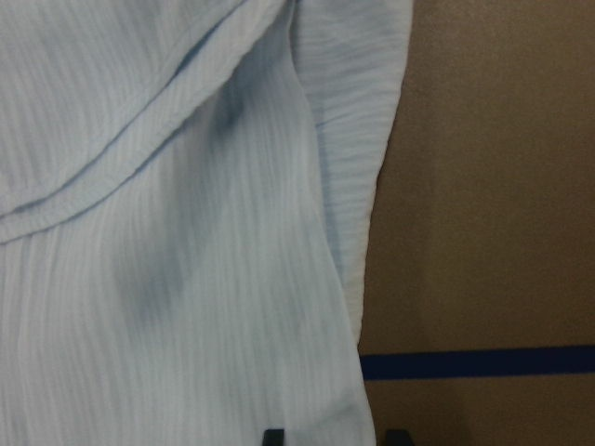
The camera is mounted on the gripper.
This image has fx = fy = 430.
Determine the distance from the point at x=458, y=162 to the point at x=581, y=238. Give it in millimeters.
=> Approx. 49 mm
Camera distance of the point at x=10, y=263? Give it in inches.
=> Approx. 7.6 in
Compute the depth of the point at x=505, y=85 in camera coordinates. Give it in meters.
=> Approx. 0.155 m
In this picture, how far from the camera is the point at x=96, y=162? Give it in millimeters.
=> Approx. 186 mm
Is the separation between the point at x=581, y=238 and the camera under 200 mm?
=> Yes
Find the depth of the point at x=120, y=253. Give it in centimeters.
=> Approx. 18.2 cm
